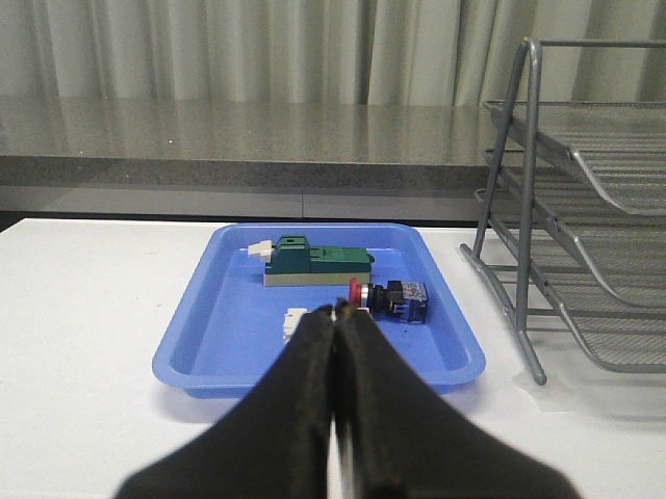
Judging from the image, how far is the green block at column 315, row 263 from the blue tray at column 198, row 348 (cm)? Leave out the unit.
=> 16.4
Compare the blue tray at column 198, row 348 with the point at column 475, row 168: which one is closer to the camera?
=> blue tray at column 198, row 348
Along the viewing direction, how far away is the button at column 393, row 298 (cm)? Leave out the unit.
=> 50.0
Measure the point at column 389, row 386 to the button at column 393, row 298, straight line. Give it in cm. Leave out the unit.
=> 42.3
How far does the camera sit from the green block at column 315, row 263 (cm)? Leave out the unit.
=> 56.5
